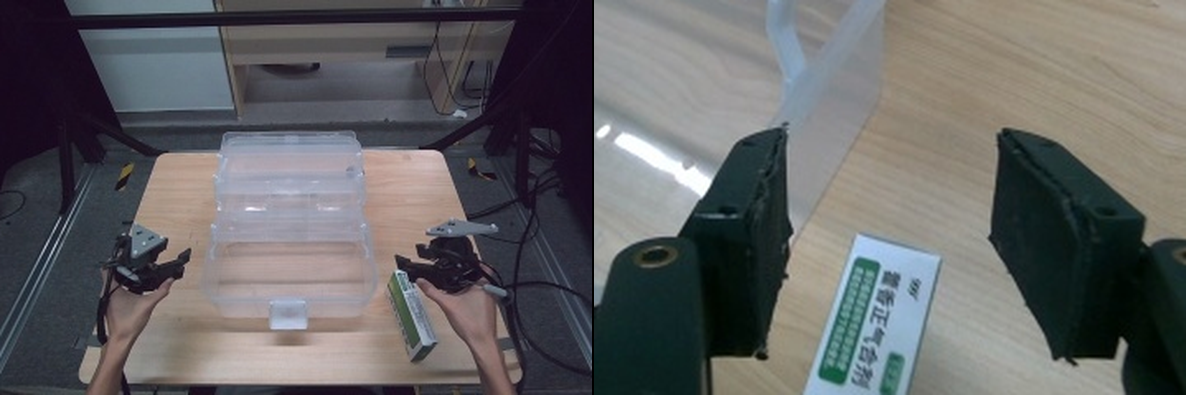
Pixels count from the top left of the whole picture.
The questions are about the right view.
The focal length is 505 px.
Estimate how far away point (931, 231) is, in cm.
25.4
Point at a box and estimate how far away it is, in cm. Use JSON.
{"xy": [646, 31], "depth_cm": 32.8}
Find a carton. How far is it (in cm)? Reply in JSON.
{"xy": [876, 328], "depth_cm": 14.4}
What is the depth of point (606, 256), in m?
0.256
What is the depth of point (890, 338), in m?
0.142
